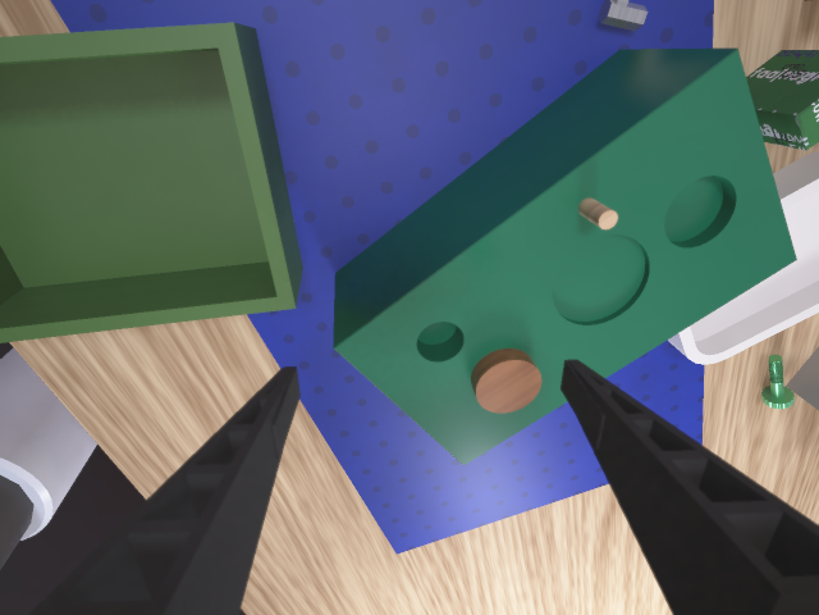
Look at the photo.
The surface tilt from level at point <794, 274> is 0°.
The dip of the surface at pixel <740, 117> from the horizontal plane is 0°.
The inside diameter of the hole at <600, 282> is 1.7 inches.
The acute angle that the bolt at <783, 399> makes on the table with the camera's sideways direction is 63°.
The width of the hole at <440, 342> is 0.8 inches.
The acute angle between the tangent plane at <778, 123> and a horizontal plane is 90°.
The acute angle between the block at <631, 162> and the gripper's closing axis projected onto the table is 37°.
